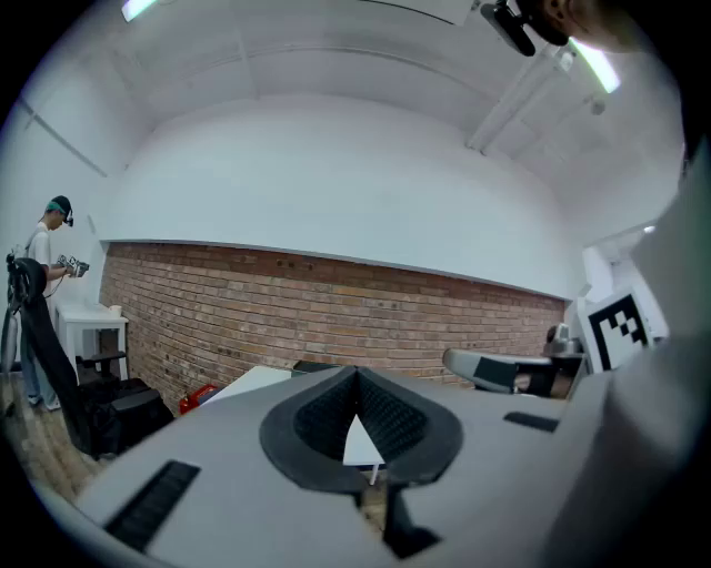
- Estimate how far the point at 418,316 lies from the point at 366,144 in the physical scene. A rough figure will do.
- 129 cm
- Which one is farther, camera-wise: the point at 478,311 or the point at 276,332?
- the point at 478,311
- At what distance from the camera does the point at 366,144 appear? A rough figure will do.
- 103 cm
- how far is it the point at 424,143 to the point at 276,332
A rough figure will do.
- 183 cm
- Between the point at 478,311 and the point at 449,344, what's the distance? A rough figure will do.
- 36 cm
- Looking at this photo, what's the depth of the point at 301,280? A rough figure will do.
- 98 cm
